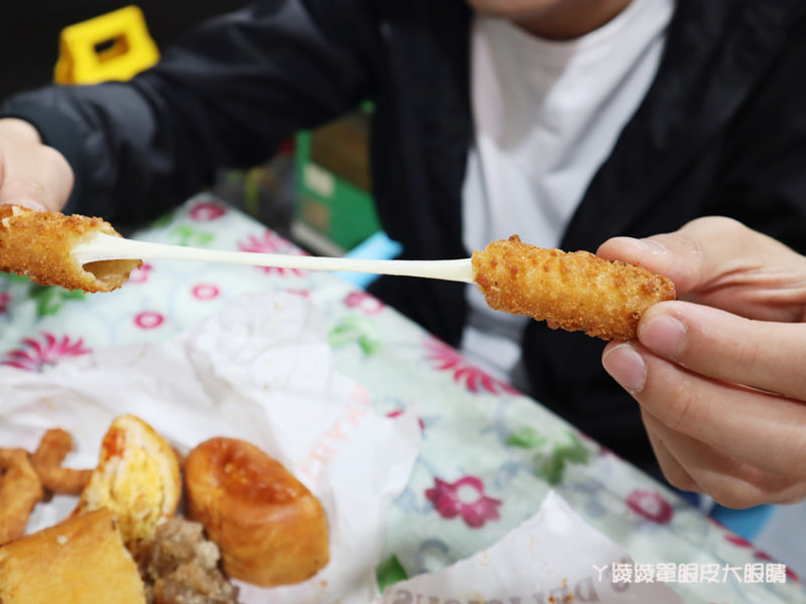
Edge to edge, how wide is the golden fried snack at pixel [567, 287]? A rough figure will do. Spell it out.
two centimetres

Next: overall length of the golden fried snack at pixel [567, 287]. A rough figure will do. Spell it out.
six centimetres

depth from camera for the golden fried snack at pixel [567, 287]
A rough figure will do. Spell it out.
twenty centimetres

